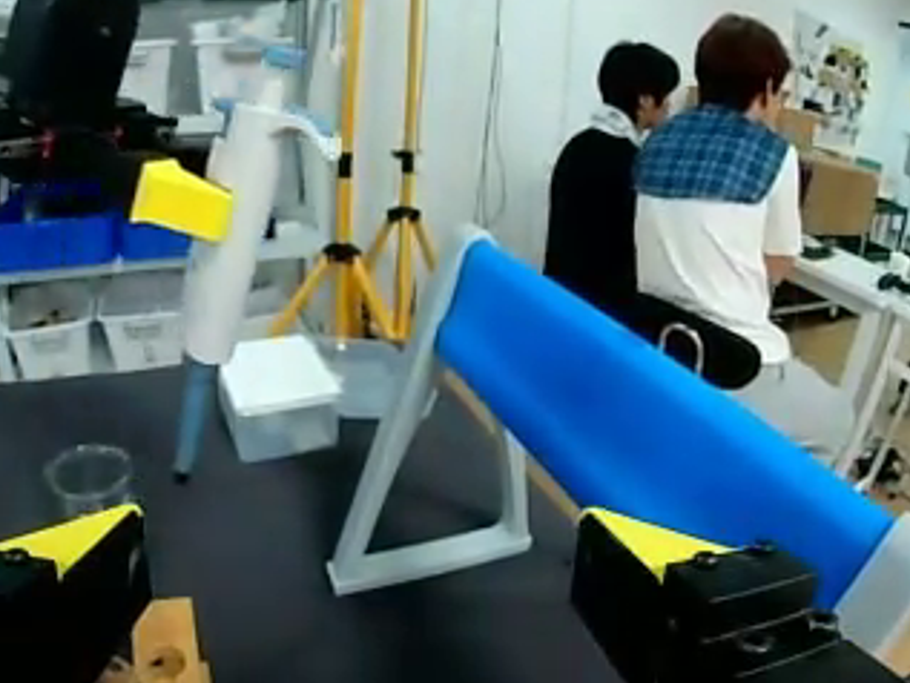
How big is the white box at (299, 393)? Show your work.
Physical size ≈ 11.1 cm
Endpoints: (225, 408), (341, 385)
Apparent size = sqrt((341 - 225)^2 + (408 - 385)^2) = 118 px
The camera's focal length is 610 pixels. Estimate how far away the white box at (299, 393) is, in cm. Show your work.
Distance = focal length * physical size / apparent size = 610 * 11.1 / 118 = 57.4 cm
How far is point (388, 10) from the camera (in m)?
2.218
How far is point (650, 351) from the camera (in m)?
0.212
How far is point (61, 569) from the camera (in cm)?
9.3
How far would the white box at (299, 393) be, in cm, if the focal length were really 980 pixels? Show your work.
Distance = focal length * physical size / apparent size = 980 * 11.1 / 118 = 92.2 cm
